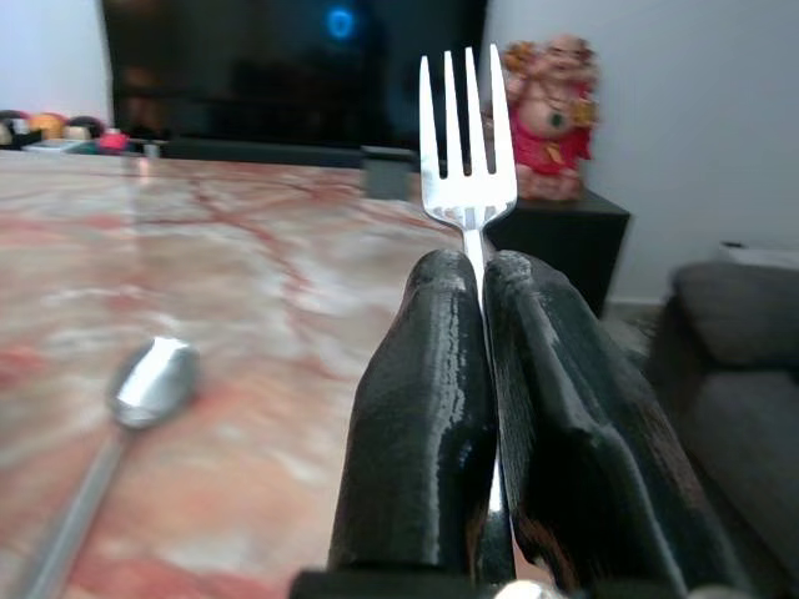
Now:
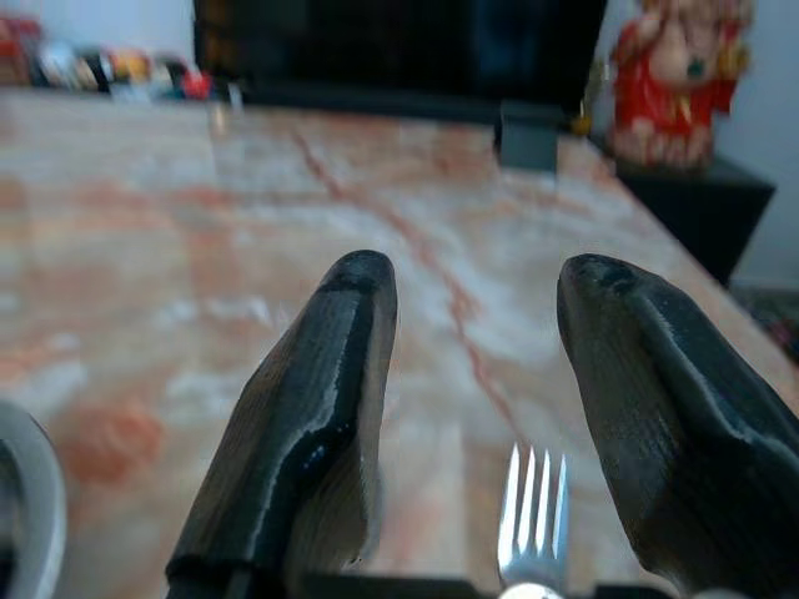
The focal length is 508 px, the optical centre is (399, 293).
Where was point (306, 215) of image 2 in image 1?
[186, 232]
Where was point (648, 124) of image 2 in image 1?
[525, 165]
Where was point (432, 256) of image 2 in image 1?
[283, 255]
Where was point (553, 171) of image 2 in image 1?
[403, 196]
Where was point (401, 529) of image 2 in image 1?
[207, 399]
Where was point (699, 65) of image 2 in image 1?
[559, 117]
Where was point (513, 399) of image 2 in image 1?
[313, 333]
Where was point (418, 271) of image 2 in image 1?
[269, 264]
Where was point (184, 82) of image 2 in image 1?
[99, 140]
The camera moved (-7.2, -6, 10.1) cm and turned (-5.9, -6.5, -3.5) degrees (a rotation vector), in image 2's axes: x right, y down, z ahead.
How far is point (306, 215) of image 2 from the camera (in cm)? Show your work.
Same point in image 1: (186, 232)
Lens distortion: small
Without the rotation = (186, 232) rotated by (5.9, 6.5, 3.5) degrees = (253, 171)
Shift in x = 253 − 306 = -53 px
Pixels from centre = 253 − 399 = -146 px
Depth = (focal length × move right − pixels from centre × move ahead) ÷ shift = (508 × (-7.2) − (-146) × 10.1) ÷ (-53) = (-3657.6 − (-1474.6)) ÷ (-53) = -2183 ÷ (-53) = 41.2 cm
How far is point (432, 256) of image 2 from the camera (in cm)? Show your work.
Same point in image 1: (283, 255)
Lens distortion: small
Without the rotation = (283, 255) rotated by (5.9, 6.5, 3.5) degrees = (345, 198)
Shift in x = 345 − 432 = -87 px
Pixels from centre = 345 − 399 = -54 px
Depth = (focal length × move right − pixels from centre × move ahead) ÷ shift = (508 × (-7.2) − (-54) × 10.1) ÷ (-87) = (-3657.6 − (-545.4)) ÷ (-87) = -3112.2 ÷ (-87) = 35.8 cm
